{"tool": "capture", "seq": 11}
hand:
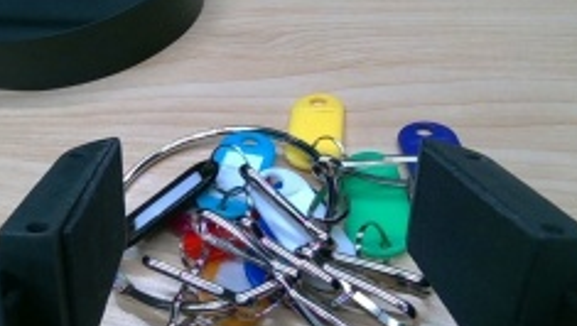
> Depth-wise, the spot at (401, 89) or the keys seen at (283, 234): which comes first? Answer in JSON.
{"value": "keys seen at (283, 234)"}
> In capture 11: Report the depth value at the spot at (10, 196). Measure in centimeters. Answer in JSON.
{"value_cm": 20.5}
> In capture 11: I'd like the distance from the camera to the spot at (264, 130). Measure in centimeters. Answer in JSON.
{"value_cm": 20.8}
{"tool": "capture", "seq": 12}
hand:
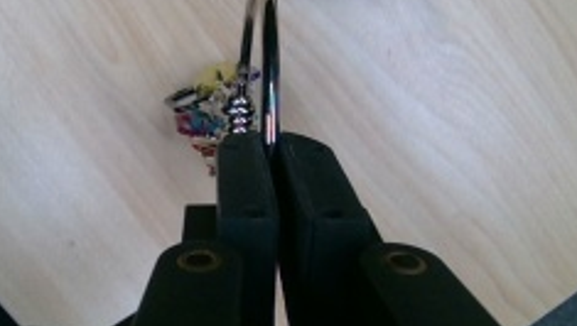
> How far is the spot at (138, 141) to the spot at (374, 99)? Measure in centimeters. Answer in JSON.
{"value_cm": 13.3}
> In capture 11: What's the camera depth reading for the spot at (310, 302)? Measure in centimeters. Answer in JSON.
{"value_cm": 14.8}
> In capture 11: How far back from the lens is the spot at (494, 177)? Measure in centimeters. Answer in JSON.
{"value_cm": 8.9}
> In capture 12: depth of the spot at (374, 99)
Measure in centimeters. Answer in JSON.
{"value_cm": 30.6}
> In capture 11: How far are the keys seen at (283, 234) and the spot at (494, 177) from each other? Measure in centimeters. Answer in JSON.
{"value_cm": 8.6}
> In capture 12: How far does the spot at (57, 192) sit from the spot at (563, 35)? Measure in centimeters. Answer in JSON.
{"value_cm": 29.8}
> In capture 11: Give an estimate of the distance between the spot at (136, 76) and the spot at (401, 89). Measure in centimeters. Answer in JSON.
{"value_cm": 12.7}
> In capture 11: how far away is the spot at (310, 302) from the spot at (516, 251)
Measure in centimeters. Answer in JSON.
{"value_cm": 8.1}
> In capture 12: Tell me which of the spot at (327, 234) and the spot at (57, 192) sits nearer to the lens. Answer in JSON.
{"value": "spot at (327, 234)"}
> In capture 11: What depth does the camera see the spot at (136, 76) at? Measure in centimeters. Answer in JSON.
{"value_cm": 26.0}
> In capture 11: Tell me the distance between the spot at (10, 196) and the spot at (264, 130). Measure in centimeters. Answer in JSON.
{"value_cm": 10.6}
